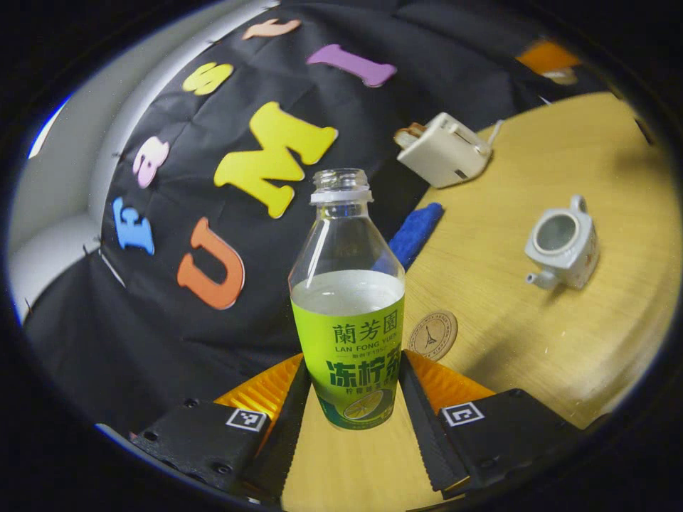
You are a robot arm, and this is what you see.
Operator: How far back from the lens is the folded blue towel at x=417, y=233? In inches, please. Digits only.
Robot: 18.9
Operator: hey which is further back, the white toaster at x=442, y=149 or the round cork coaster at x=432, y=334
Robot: white toaster
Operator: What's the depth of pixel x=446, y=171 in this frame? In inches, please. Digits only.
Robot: 16.7
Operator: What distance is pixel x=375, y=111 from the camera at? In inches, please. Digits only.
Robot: 22.2
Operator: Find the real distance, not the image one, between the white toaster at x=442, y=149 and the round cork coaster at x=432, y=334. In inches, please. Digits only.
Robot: 15.0
